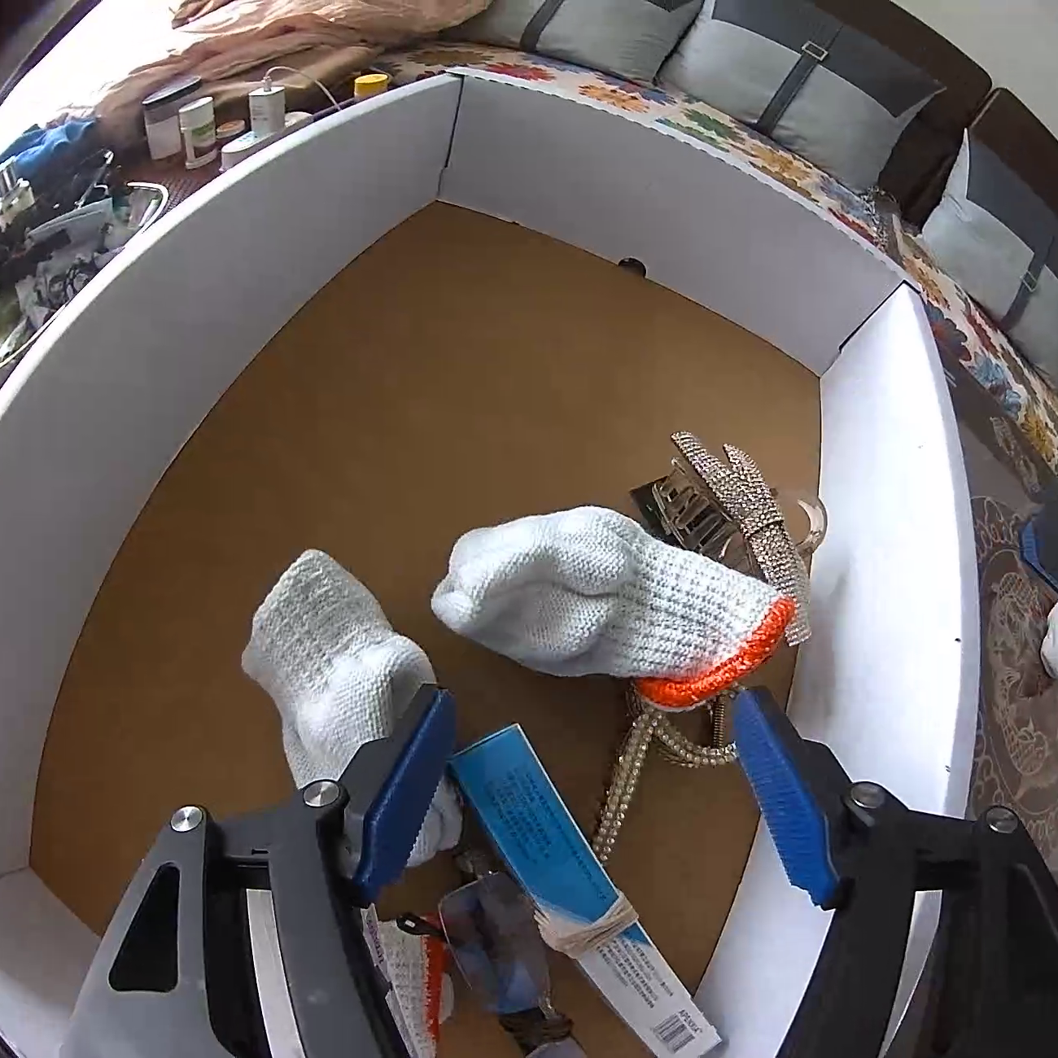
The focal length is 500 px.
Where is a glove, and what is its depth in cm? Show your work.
Pixel: (602, 598)
Edge pixels: (580, 676), (648, 533)
Apparent span = sqrt((648 - 580)^2 + (676 - 533)^2) = 158 px
Physical span ≈ 4.4 cm
Distance from the camera = focal length * physical span / apparent span = 500 * 4.4 / 158 = 13.9 cm
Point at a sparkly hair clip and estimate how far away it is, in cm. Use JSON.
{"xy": [753, 509], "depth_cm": 16.7}
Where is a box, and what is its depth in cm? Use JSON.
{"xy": [220, 268], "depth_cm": 13.0}
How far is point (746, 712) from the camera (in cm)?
10.2
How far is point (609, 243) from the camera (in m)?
0.27
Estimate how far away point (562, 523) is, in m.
0.13
